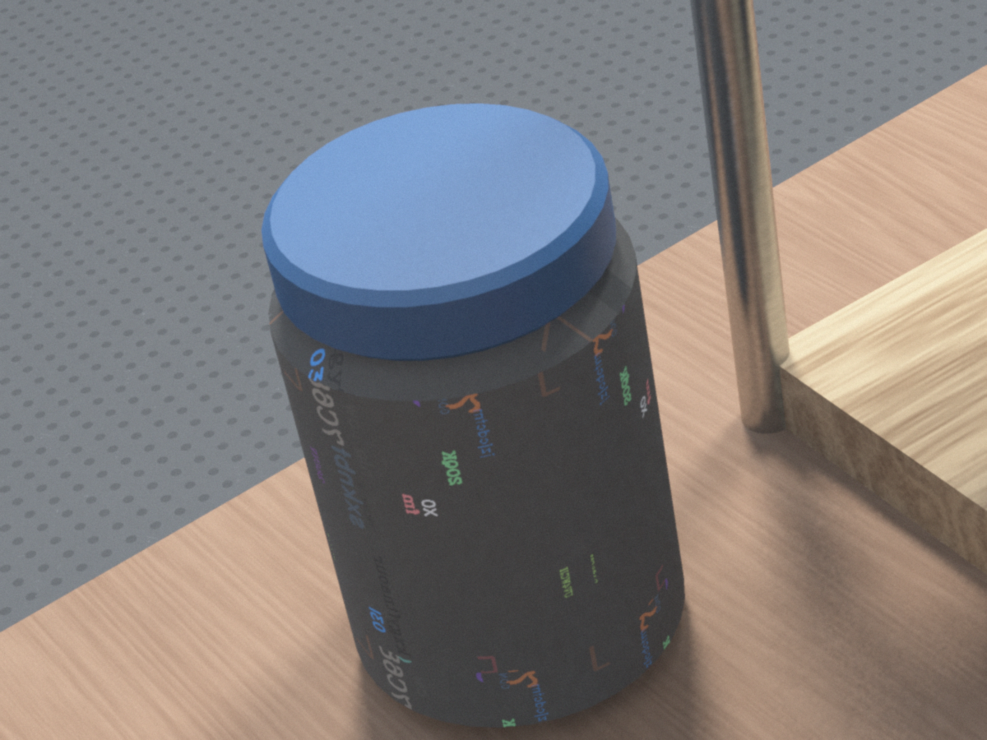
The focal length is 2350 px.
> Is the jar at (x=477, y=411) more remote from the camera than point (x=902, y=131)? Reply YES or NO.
NO
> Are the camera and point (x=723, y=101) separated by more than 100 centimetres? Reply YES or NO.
NO
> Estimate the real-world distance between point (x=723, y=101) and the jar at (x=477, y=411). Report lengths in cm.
9.8
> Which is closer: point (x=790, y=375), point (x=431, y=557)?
point (x=431, y=557)
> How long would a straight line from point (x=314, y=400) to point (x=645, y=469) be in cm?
6.4
